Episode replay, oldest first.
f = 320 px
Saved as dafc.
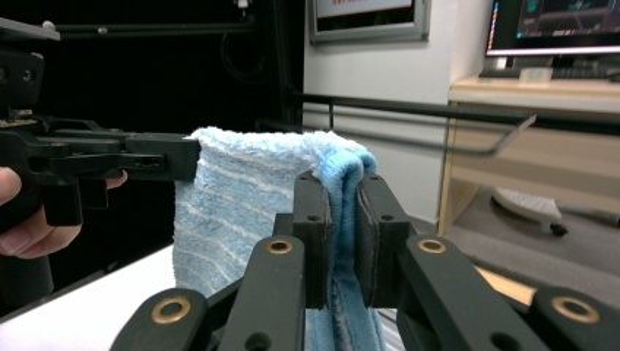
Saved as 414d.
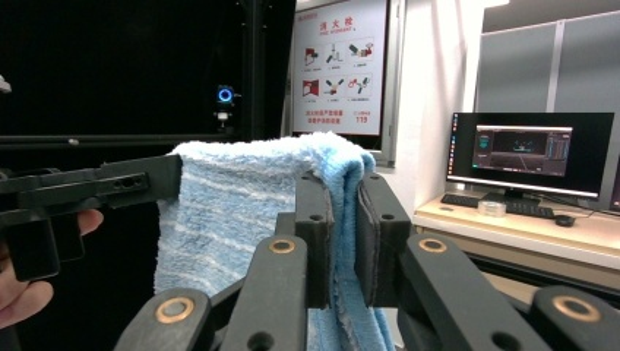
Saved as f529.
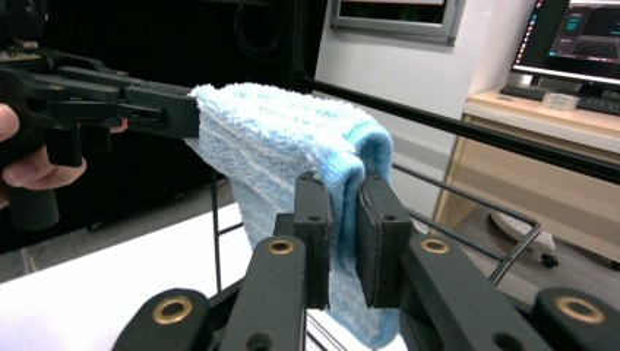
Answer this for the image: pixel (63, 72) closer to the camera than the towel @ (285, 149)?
no
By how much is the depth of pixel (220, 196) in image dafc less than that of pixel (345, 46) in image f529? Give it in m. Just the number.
1.41
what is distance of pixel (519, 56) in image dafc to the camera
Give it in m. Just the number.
1.48
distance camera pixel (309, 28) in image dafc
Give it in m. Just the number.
1.64
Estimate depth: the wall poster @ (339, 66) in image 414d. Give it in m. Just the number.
1.48
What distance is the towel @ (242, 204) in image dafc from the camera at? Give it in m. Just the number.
0.16
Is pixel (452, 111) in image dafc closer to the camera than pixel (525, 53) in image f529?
yes
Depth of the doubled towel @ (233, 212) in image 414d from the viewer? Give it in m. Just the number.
0.15
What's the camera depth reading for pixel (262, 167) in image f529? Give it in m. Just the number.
0.13
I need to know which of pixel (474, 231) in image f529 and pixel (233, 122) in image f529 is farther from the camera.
pixel (474, 231) in image f529
